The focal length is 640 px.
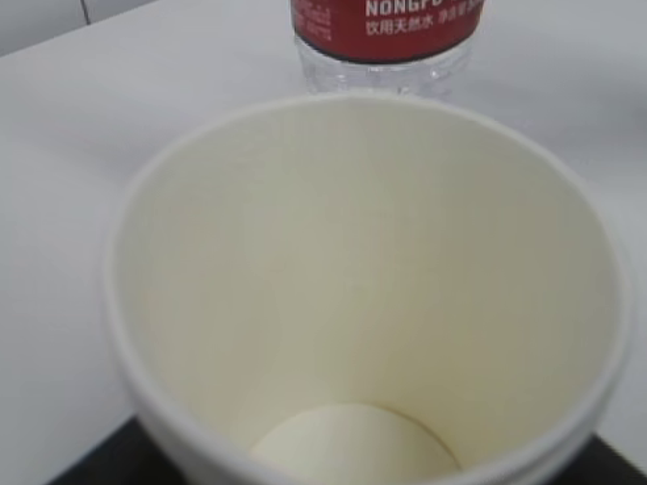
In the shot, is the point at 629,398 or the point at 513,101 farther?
the point at 513,101

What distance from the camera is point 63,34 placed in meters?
0.489

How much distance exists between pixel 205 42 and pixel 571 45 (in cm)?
26.0

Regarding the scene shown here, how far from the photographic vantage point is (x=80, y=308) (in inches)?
10.51

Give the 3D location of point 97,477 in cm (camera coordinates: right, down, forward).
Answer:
(-2.9, 3.1, 8.6)

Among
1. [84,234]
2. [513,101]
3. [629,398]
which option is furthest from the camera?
[513,101]

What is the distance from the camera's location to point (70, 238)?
30.2cm

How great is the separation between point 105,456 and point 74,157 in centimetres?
29.0

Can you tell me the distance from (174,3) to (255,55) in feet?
0.392

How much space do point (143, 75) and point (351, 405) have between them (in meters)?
0.321

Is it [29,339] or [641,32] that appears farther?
[641,32]

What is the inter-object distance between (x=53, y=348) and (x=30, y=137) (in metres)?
0.166

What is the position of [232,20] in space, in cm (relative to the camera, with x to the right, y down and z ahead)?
(-6.7, -16.4, 48.3)

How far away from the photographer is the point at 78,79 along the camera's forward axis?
1.371 ft

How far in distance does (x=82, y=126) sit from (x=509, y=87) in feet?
0.854

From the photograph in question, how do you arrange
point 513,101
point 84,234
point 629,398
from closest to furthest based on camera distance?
point 629,398
point 84,234
point 513,101

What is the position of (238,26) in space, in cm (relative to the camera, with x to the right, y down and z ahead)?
(-6.1, -15.6, 47.5)

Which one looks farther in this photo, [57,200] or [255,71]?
[255,71]

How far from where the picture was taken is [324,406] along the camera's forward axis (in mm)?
158

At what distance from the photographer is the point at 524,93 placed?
40.5 cm

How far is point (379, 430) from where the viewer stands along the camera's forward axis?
0.153m

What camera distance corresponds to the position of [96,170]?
1.127 feet

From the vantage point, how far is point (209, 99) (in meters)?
0.391
